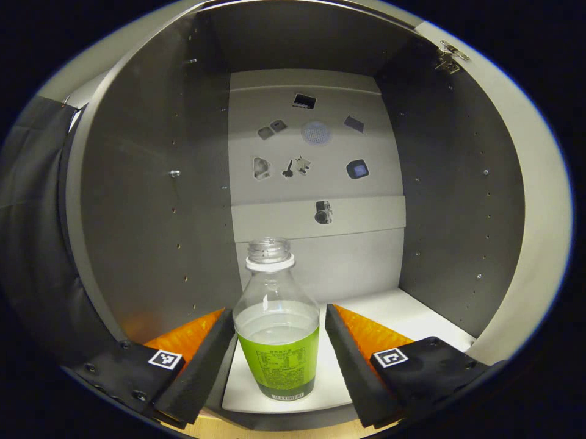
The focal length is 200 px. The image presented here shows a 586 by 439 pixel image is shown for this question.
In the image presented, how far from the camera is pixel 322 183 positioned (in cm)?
35.2

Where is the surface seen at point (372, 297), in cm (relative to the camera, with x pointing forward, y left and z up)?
(35.4, -16.9, -18.4)

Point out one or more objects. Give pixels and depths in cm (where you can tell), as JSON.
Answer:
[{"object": "white shelf", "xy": [395, 310], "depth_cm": 28.6}, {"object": "clear uncapped bottle", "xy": [274, 322]}, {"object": "grey cabinet", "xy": [158, 201], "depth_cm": 12.1}]

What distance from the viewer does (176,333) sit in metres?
0.087

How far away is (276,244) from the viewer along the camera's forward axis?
11.7 cm

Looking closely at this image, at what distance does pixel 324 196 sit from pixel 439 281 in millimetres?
276

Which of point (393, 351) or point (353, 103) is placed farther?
point (353, 103)

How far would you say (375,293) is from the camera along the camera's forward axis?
1.216 feet

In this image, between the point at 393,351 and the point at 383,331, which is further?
the point at 383,331

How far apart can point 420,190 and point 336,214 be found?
0.565ft

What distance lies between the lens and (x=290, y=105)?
1.093 ft

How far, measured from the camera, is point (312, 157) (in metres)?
0.348

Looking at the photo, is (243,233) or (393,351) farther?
(243,233)

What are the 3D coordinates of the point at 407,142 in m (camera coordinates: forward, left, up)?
(0.308, -0.227, 0.171)

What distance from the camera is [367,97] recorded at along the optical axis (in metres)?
0.344

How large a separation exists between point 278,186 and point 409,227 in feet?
0.894

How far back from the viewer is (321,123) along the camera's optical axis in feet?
1.124

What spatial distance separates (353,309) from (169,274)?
31.9 cm
